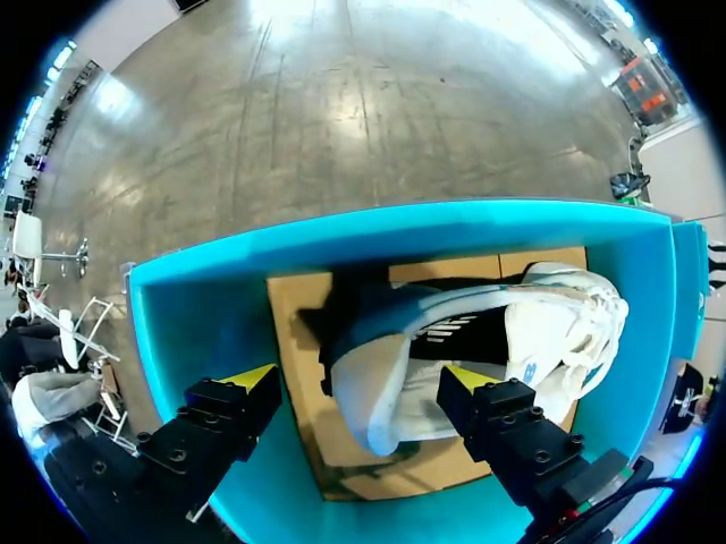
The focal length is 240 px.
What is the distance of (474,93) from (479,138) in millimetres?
378

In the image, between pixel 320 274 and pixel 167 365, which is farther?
pixel 320 274

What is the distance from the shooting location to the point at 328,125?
39.37 inches

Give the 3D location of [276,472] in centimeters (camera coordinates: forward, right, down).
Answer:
(13.0, -6.5, 14.9)

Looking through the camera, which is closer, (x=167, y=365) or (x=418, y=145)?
(x=167, y=365)

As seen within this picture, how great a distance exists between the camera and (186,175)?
1008 mm

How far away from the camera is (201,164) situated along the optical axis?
39.64 inches

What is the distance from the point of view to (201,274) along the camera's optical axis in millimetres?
78

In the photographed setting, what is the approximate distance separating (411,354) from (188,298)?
0.140 metres

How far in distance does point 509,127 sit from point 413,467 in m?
1.562

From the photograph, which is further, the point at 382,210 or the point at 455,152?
the point at 455,152

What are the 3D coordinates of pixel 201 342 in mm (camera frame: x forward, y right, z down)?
(99, -81, 33)

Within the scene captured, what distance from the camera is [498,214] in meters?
0.063

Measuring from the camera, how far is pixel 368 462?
0.197m

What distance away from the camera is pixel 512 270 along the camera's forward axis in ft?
0.641

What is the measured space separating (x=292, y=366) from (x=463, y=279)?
17.0cm

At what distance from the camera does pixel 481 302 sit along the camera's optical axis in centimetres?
10.5
